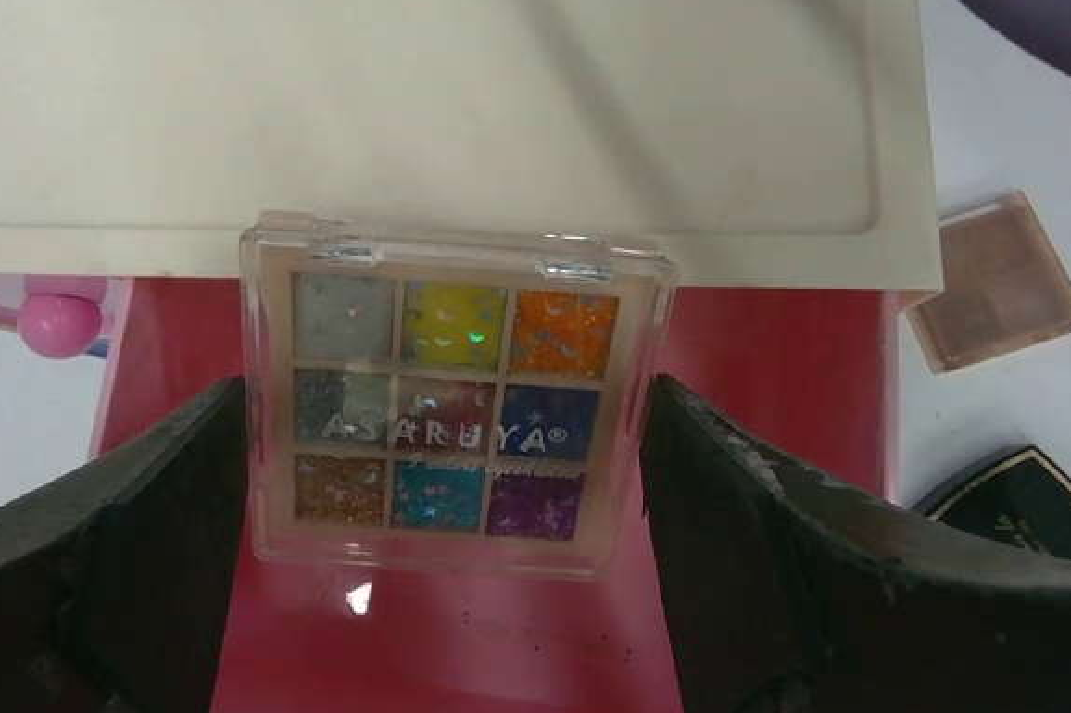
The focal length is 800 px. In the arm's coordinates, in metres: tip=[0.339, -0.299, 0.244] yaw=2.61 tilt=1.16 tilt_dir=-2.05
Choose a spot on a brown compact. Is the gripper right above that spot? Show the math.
Brown compact: pixel (995, 282)
Where the gripper would land: (449, 391)
Error right in the image ≈ 0.218 m
Error up in the image ≈ 0.076 m
Image right, in the arm's axes = (cos(yaw), sin(yaw)) = (cos(2.61), sin(2.61)) = (-0.862, 0.507)
Image up, in the arm's axes = (-sin(yaw), cos(yaw)) = (-0.507, -0.862)
Move = error right * image right + error up * image up = 0.218 * (-0.862, 0.507) + 0.076 * (-0.507, -0.862) = (-0.226, 0.045) m
New position = tip + move = (0.339, -0.299) + (-0.226, 0.045) = (0.113, -0.254) m
Length of the move = sqrt((-0.226)^2 + 0.045^2) = 0.230 m
Lined up (within 0.02 m)? 0.230 >= 0.02, so no
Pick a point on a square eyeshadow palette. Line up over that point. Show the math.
Square eyeshadow palette: pixel (458, 326)
Where the gripper would land: (449, 391)
Error right in the image ≈ 0.004 m
Error up in the image ≈ 0.007 m
Image right, in the arm's axes = (cos(yaw), sin(yaw)) = (cos(2.61), sin(2.61)) = (-0.862, 0.507)
Image up, in the arm's axes = (-sin(yaw), cos(yaw)) = (-0.507, -0.862)
Move = error right * image right + error up * image up = 0.004 * (-0.862, 0.507) + 0.007 * (-0.507, -0.862) = (-0.007, -0.004) m
New position = tip + move = (0.339, -0.299) + (-0.007, -0.004) = (0.332, -0.303) m
Length of the move = sqrt((-0.007)^2 + (-0.004)^2) = 0.008 m
Lined up already (within 0.02 m)? 0.008 < 0.02, so yes
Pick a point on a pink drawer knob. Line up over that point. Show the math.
Pink drawer knob: pixel (58, 323)
Where the gripper would land: (449, 391)
Error right in the image ≈ -0.100 m
Error up in the image ≈ 0.024 m
Image right, in the arm's axes = (cos(yaw), sin(yaw)) = (cos(2.61), sin(2.61)) = (-0.862, 0.507)
Image up, in the arm's axes = (-sin(yaw), cos(yaw)) = (-0.507, -0.862)
Move = error right * image right + error up * image up = -0.100 * (-0.862, 0.507) + 0.024 * (-0.507, -0.862) = (0.074, -0.071) m
New position = tip + move = (0.339, -0.299) + (0.074, -0.071) = (0.413, -0.370) m
Length of the move = sqrt(0.074^2 + (-0.071)^2) = 0.103 m
Lined up already (within 0.02 m)? 0.103 >= 0.02, so no
